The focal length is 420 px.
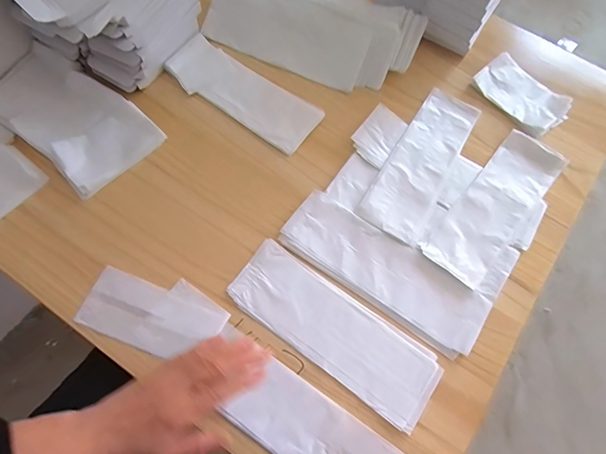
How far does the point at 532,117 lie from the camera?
1.977 ft

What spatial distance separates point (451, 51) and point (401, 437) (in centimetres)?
54.6

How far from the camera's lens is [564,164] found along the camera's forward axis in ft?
1.897

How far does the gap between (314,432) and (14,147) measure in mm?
505

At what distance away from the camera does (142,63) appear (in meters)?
0.545

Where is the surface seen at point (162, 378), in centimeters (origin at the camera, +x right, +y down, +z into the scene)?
(-12.2, 13.2, 36.1)

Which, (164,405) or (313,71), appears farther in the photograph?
(313,71)

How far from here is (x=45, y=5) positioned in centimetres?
42.0

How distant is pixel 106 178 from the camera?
1.755ft

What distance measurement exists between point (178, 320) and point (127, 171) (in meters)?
0.209

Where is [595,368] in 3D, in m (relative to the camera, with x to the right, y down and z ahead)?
(0.649, 0.314, 0.942)

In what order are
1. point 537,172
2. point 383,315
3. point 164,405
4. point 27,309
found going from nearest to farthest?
point 164,405 < point 383,315 < point 537,172 < point 27,309

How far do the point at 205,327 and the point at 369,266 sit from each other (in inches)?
8.33

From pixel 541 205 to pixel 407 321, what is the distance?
0.246 metres

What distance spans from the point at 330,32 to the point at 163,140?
0.930ft

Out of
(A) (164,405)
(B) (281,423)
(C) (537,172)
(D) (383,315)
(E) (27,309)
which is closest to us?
(A) (164,405)

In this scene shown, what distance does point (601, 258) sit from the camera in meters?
1.030

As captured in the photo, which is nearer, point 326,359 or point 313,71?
point 326,359

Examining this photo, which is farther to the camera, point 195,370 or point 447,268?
point 447,268

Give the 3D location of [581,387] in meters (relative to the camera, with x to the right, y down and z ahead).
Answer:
(0.609, 0.351, 0.929)

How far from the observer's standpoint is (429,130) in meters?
0.597

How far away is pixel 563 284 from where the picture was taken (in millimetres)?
1030

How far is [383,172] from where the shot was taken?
1.844 ft
